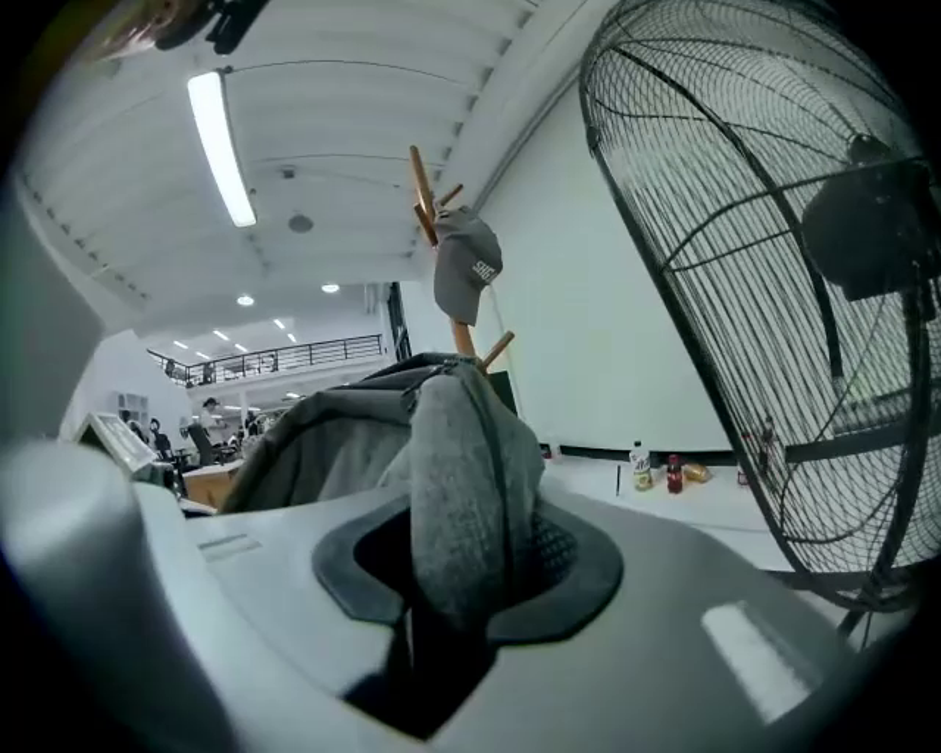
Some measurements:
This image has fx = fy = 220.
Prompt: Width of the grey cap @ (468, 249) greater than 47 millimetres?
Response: Yes.

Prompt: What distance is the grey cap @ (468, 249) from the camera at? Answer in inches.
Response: Approximately 14.6 inches.

